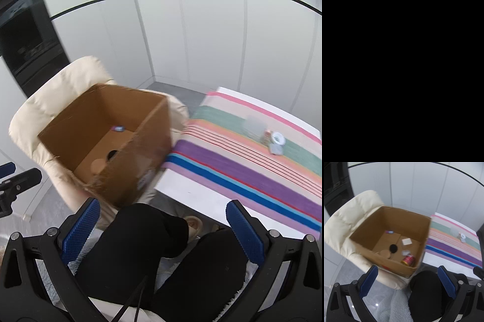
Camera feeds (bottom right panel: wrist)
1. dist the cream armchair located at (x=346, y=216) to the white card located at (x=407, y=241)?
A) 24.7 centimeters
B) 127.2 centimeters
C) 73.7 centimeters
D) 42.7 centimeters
D) 42.7 centimeters
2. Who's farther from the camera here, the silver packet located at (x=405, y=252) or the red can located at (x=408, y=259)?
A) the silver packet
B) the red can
A) the silver packet
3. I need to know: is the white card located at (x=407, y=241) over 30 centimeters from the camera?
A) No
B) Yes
B) Yes
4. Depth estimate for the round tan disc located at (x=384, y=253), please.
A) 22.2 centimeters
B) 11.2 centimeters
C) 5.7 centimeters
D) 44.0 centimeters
D) 44.0 centimeters
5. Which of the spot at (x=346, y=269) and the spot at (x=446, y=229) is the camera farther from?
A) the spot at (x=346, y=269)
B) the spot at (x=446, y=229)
A) the spot at (x=346, y=269)
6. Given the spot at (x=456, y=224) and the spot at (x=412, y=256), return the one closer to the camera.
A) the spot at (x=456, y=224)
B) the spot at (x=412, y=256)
B) the spot at (x=412, y=256)
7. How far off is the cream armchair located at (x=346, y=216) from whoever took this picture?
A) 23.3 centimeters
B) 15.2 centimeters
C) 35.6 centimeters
C) 35.6 centimeters
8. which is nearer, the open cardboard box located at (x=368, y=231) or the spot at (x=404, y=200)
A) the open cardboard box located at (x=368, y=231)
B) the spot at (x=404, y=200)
A) the open cardboard box located at (x=368, y=231)
